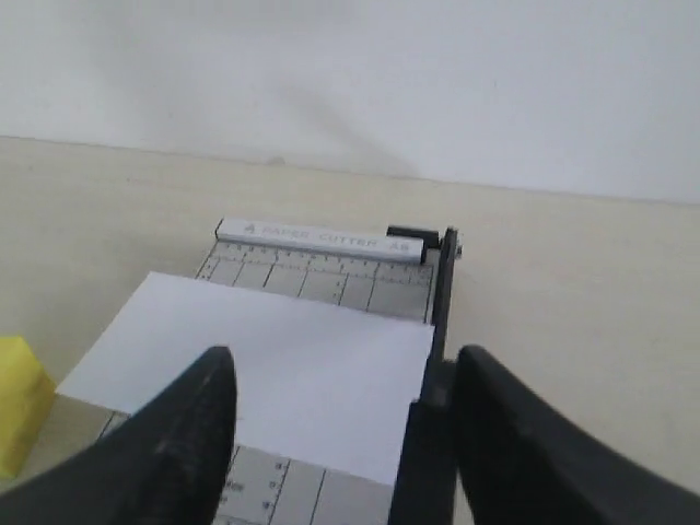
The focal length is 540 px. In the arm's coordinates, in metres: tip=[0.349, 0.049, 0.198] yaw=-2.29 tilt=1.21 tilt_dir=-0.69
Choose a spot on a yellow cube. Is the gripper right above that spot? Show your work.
Yellow cube: at (27, 391)
Spot straight below the gripper: below the picture
Error right in the picture: about -0.211 m
Error up in the picture: about 0.127 m
Picture right, in the arm's axes = (cos(yaw), sin(yaw)) = (cos(-2.29), sin(-2.29)) = (-0.659, -0.752)
Picture up, in the arm's axes = (-sin(yaw), cos(yaw)) = (0.752, -0.659)
Move = error right * picture right + error up * picture up = -0.211 * (-0.659, -0.752) + 0.127 * (0.752, -0.659) = (0.235, 0.075) m
Goal = tip + move = (0.349, 0.049) + (0.235, 0.075) = (0.584, 0.124) m
Distance to move = sqrt(0.235^2 + 0.075^2) = 0.247 m
Lined up (within 0.02 m)? 0.247 >= 0.02, so no
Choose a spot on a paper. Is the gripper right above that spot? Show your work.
Paper: at (331, 374)
Spot straight below the gripper: below the picture
Error right in the picture: about -0.019 m
Error up in the picture: about 0.126 m
Picture right, in the arm's axes = (cos(yaw), sin(yaw)) = (cos(-2.29), sin(-2.29)) = (-0.659, -0.752)
Picture up, in the arm's axes = (-sin(yaw), cos(yaw)) = (0.752, -0.659)
Move = error right * picture right + error up * picture up = -0.019 * (-0.659, -0.752) + 0.126 * (0.752, -0.659) = (0.107, -0.069) m
Goal = tip + move = (0.349, 0.049) + (0.107, -0.069) = (0.456, -0.020) m
Distance to move = sqrt(0.107^2 + (-0.069)^2) = 0.127 m
Lined up (within 0.02 m)? 0.127 >= 0.02, so no
